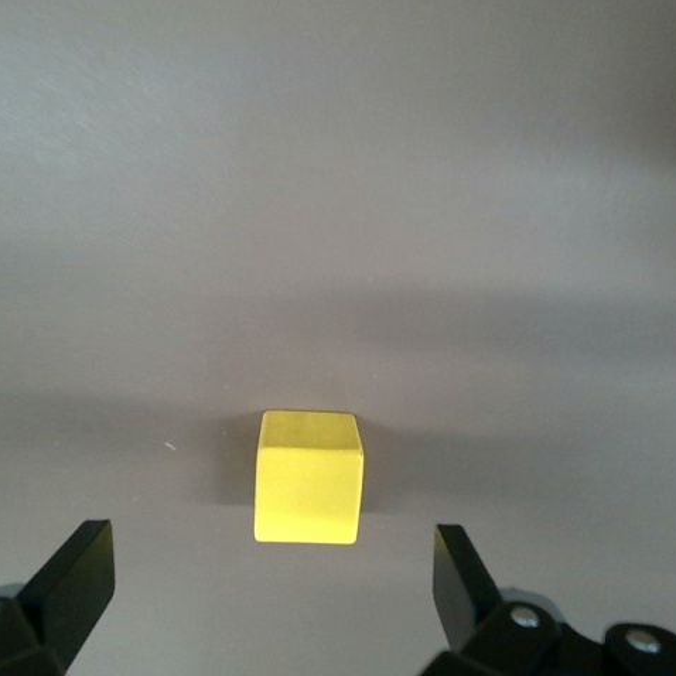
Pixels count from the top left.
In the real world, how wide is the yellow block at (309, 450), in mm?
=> 49mm.
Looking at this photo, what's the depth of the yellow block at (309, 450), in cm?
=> 25.3cm.
